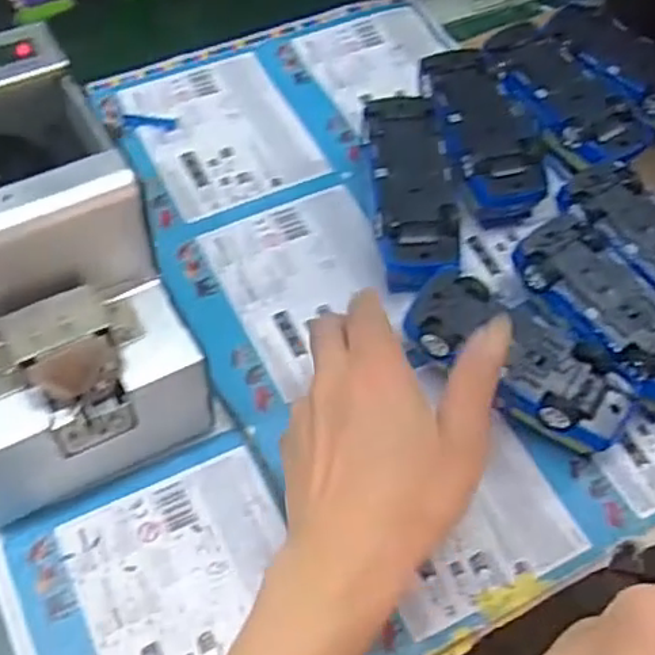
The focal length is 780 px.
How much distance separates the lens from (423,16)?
25.40 inches

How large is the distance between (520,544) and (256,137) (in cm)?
32.7

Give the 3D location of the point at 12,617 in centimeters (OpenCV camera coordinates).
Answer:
(-15.4, 14.2, 37.1)

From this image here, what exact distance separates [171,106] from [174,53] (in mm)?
56

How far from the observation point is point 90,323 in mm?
347

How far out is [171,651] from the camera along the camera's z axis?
36.8 centimetres

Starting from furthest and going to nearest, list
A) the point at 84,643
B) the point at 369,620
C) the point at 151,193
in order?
the point at 151,193
the point at 84,643
the point at 369,620

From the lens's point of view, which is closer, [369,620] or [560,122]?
[369,620]

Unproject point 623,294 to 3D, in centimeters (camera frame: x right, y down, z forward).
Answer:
(17.1, -1.8, 45.7)

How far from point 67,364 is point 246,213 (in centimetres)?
21.2

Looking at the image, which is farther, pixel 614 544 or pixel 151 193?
pixel 151 193

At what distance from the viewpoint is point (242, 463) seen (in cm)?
42.4

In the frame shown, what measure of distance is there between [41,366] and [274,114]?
1.005 ft

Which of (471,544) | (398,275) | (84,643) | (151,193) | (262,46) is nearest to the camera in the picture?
(84,643)

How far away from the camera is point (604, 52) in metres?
0.58

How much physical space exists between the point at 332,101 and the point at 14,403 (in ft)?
1.14

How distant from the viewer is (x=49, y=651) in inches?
14.35

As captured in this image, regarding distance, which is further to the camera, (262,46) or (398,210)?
(262,46)

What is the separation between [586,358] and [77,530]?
0.945 feet

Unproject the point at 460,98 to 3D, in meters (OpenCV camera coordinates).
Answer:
(0.089, -0.154, 0.533)

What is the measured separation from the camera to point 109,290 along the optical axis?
1.238 feet

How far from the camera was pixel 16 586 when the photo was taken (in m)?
0.38

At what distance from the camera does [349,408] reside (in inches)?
13.20
